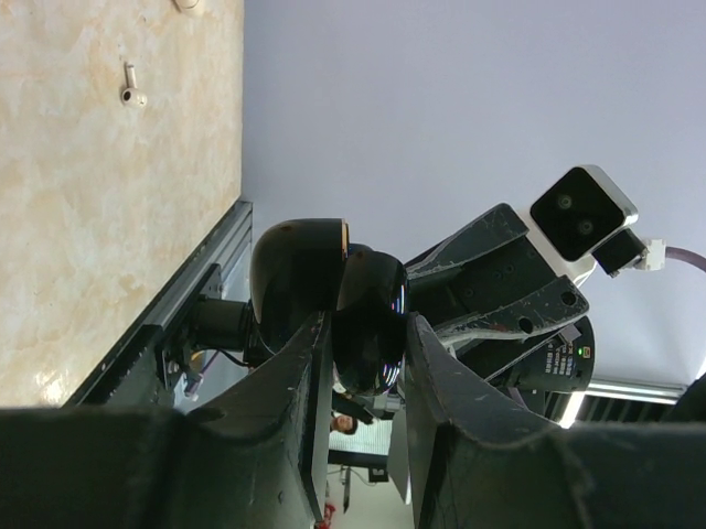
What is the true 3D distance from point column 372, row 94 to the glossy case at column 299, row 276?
roughly 66.4 cm

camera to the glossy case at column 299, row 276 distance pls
roughly 14.1 cm

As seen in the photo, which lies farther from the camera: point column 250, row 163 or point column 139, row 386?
point column 250, row 163

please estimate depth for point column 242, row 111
roughly 71.6 cm

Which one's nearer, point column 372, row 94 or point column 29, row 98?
point column 29, row 98

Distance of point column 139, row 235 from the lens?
roughly 42.6 cm

